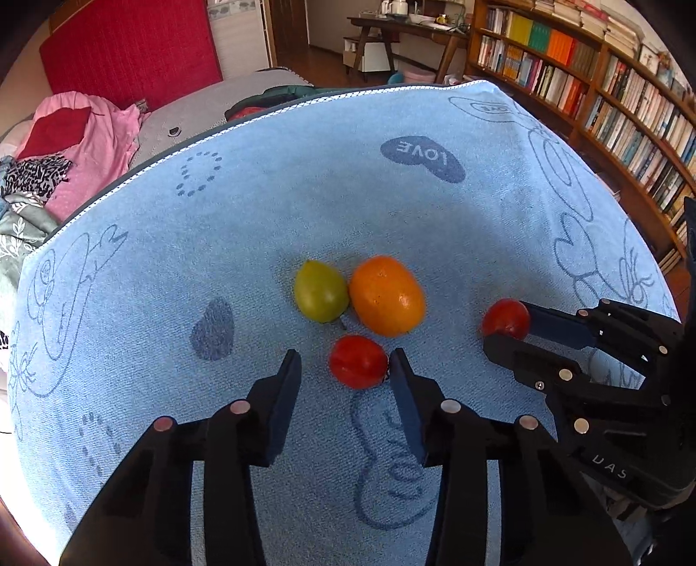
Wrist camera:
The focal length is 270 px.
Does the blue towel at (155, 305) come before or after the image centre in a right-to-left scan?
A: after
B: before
A
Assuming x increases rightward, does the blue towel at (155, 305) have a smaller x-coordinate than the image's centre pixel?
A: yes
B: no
A
